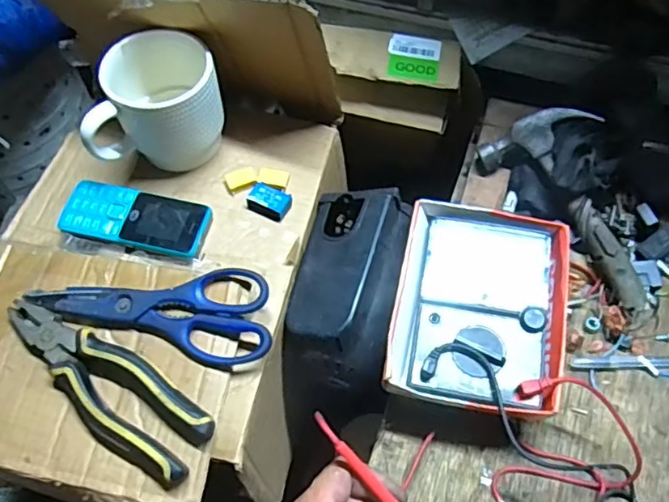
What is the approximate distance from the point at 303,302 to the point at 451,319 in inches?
5.01

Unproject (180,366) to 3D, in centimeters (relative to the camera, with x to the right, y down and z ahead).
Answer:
(-11.7, 8.8, 44.8)

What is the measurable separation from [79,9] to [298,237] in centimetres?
29.0

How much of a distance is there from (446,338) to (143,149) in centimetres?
31.4

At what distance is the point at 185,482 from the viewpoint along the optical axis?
0.419 meters

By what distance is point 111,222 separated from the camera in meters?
0.509

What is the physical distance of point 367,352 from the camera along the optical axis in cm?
48.1

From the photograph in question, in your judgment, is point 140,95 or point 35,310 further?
point 140,95

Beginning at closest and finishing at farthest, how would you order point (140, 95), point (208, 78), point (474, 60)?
point (208, 78) < point (140, 95) < point (474, 60)

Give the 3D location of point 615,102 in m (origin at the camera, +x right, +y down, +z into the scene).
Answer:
(0.250, -0.132, 0.521)

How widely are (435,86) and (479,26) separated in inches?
3.49

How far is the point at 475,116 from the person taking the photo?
63.8 centimetres

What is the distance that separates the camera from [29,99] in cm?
73.8

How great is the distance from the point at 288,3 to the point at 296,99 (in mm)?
146

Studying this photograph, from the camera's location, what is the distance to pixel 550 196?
1.781ft

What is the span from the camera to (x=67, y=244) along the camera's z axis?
51.2 cm

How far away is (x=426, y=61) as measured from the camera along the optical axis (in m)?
0.593

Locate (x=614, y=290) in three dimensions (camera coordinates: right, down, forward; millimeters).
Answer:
(246, 34, 515)

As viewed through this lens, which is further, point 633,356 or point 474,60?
point 474,60

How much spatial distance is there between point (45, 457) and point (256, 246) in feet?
0.753

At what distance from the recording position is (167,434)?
43.3 cm

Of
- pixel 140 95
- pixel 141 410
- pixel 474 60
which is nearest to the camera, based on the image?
pixel 141 410

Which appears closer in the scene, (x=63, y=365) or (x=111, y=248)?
(x=63, y=365)
